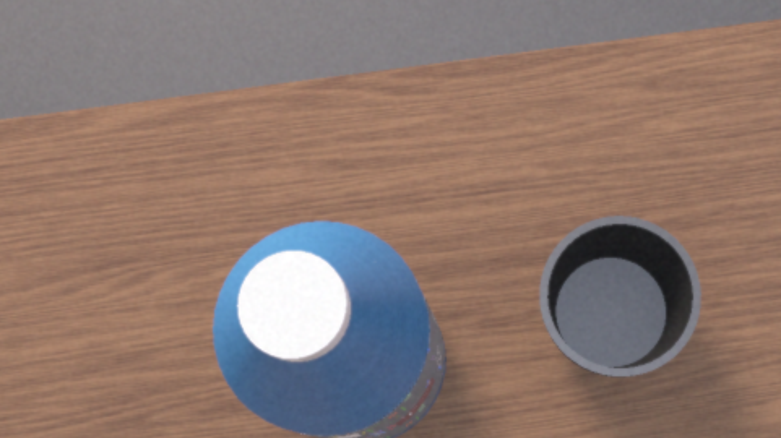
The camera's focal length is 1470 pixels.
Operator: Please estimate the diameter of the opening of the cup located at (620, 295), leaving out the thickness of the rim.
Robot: About 5.4 cm
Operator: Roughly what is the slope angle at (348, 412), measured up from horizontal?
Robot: About 61°
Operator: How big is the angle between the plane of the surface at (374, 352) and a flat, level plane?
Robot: About 61°
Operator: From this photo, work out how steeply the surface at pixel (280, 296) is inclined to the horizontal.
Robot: About 0°
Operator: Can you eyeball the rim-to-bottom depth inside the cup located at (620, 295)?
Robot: About 5.5 cm
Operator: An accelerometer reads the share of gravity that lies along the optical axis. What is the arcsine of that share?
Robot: About 79°
